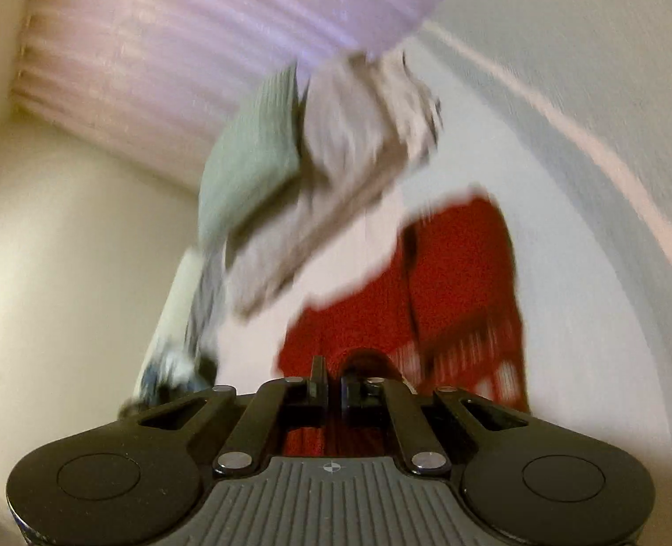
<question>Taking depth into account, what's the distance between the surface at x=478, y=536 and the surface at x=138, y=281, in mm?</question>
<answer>That's roughly 1932 millimeters.</answer>
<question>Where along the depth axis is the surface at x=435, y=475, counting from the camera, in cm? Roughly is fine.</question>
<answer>Roughly 5 centimeters from the viewpoint.</answer>
